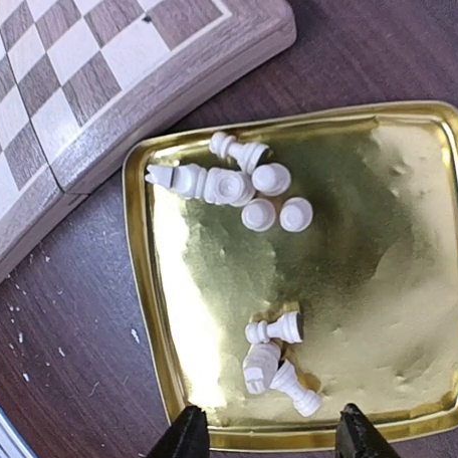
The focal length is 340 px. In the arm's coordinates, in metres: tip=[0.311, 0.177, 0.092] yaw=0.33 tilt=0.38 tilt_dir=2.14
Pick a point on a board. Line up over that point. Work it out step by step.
Board: at (53, 85)
Spot straight below the gripper: (284, 343)
Offset right in the picture ≈ -0.121 m
Offset up in the picture ≈ 0.138 m
Picture right, in the arm's axes = (cos(yaw), sin(yaw)) = (cos(0.33), sin(0.33)) = (0.946, 0.324)
Picture up, in the arm's axes = (-sin(yaw), cos(yaw)) = (-0.324, 0.946)
Move = offset right × picture right + offset up × picture up = -0.121 × (0.946, 0.324) + 0.138 × (-0.324, 0.946) = (-0.159, 0.091) m
Target = tip + move = (0.311, 0.177) + (-0.159, 0.091) = (0.152, 0.268) m
Length of the move = √((-0.159)² + 0.091²) = 0.183 m
Lined up to begin with (within 0.02 m)? 0.183 ≥ 0.02, so no
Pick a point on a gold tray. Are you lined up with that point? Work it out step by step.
Gold tray: at (386, 273)
Spot straight below the gripper: (284, 343)
Offset right in the picture ≈ 0.052 m
Offset up in the picture ≈ 0.033 m
Picture right, in the arm's axes = (cos(yaw), sin(yaw)) = (cos(0.33), sin(0.33)) = (0.946, 0.324)
Picture up, in the arm's axes = (-sin(yaw), cos(yaw)) = (-0.324, 0.946)
Move = offset right × picture right + offset up × picture up = 0.052 × (0.946, 0.324) + 0.033 × (-0.324, 0.946) = (0.038, 0.048) m
Target = tip + move = (0.311, 0.177) + (0.038, 0.048) = (0.349, 0.225) m
Length of the move = √(0.038² + 0.048²) = 0.061 m
Lined up (within 0.02 m)? 0.061 ≥ 0.02, so no
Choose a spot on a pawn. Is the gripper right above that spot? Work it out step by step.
Pawn: at (247, 155)
Spot straight below the gripper: (284, 343)
Offset right in the picture ≈ -0.015 m
Offset up in the picture ≈ 0.090 m
Picture right, in the arm's axes = (cos(yaw), sin(yaw)) = (cos(0.33), sin(0.33)) = (0.946, 0.324)
Picture up, in the arm's axes = (-sin(yaw), cos(yaw)) = (-0.324, 0.946)
Move = offset right × picture right + offset up × picture up = -0.015 × (0.946, 0.324) + 0.090 × (-0.324, 0.946) = (-0.043, 0.080) m
Target = tip + move = (0.311, 0.177) + (-0.043, 0.080) = (0.268, 0.257) m
Length of the move = √((-0.043)² + 0.080²) = 0.091 m
Lined up (within 0.02 m)? 0.091 ≥ 0.02, so no
